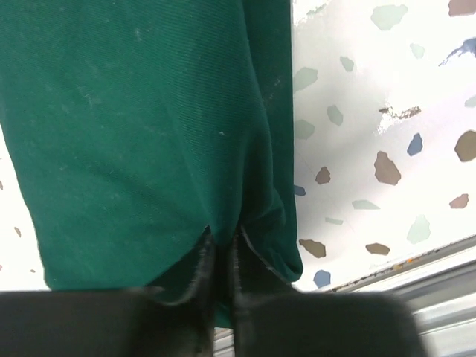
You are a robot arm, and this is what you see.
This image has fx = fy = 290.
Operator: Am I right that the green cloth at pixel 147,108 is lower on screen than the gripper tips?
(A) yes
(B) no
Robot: B
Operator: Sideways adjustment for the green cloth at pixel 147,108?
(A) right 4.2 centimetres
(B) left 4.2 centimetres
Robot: B
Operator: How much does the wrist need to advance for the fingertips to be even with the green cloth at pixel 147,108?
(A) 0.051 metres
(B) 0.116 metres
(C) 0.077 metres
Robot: A
